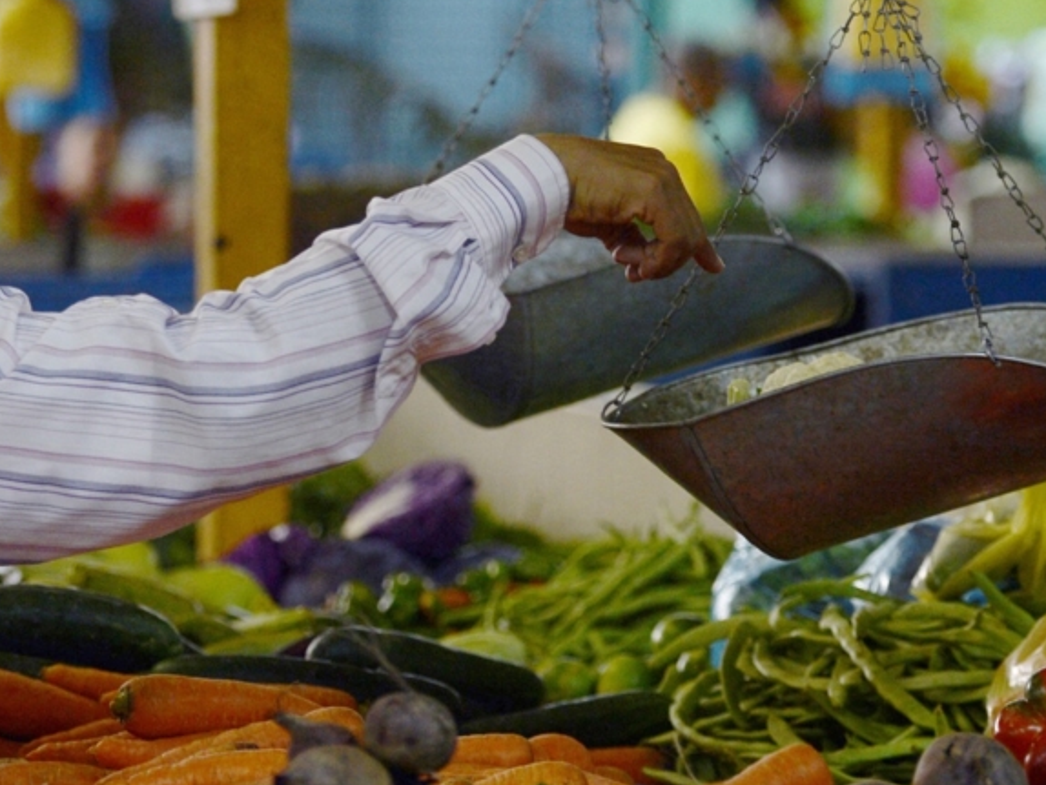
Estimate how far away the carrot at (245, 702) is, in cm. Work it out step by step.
Edges: (109, 705), (350, 705)
True span ≈ 30.8 cm
Span in pixels = 350 − 109 = 241 px
Focal length ≈ 2360 px
Depth = focal length × true span ÷ span in pixels = 2360 × 30.8 ÷ 241 = 301.6 cm
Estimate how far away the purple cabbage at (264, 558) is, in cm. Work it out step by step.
Edges: (307, 528), (261, 586)
True span ≈ 15.6 cm
Span in pixels = √((307 − 261)² + (586 − 528)²) = 74 px
Depth = focal length × true span ÷ span in pixels = 2360 × 15.6 ÷ 74 = 497.5 cm
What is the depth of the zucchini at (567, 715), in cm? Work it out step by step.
Edges: (461, 731), (669, 711)
True span ≈ 28.4 cm
Span in pixels = √((669 − 461)² + (731 − 711)²) = 209 px
Depth = focal length × true span ÷ span in pixels = 2360 × 28.4 ÷ 209 = 320.7 cm
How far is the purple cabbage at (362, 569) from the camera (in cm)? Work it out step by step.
Edges: (275, 596), (416, 558)
True span ≈ 30.4 cm
Span in pixels = √((416 − 275)² + (596 − 558)²) = 146 px
Depth = focal length × true span ÷ span in pixels = 2360 × 30.4 ÷ 146 = 491.4 cm
